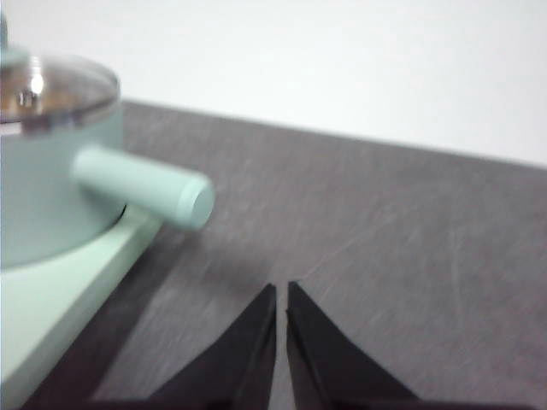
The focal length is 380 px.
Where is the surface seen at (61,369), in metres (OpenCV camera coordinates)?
(-0.137, 0.104, 0.242)

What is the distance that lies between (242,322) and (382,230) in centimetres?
36.5

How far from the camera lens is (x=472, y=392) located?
26.5 centimetres

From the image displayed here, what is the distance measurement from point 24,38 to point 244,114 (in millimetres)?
438

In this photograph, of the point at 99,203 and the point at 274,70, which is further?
the point at 274,70

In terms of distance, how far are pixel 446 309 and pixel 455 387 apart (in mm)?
80

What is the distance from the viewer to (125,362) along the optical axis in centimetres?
25.2

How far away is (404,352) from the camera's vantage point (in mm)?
289

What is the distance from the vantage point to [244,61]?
2.253 feet

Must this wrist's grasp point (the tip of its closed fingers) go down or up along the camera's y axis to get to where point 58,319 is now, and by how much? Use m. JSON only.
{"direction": "down", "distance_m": 0.032}

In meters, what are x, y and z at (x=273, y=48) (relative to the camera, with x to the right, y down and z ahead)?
(-0.013, -0.270, 0.670)

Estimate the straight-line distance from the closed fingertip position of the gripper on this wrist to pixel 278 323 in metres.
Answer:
0.186

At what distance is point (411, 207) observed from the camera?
1.621 feet

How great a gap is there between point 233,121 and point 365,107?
0.240 meters

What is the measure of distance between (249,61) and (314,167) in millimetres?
252

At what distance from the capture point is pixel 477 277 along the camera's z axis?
0.381m

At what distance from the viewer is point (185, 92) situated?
728mm

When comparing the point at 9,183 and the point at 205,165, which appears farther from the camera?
the point at 205,165

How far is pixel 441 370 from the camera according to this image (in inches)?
10.96

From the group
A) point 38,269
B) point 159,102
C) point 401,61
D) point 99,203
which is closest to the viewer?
point 38,269

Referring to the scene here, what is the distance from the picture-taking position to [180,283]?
32.2cm

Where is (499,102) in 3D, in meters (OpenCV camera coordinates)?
(0.372, -0.171, 0.657)

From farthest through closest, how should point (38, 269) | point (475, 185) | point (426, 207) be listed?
point (475, 185) > point (426, 207) > point (38, 269)

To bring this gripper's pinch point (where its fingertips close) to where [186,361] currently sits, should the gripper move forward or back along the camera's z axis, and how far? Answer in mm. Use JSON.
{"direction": "forward", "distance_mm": 135}

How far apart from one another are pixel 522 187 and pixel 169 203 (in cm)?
58.9

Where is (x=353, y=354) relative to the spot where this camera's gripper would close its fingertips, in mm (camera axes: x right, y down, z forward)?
(14, 2, -43)

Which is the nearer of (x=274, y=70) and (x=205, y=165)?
(x=205, y=165)
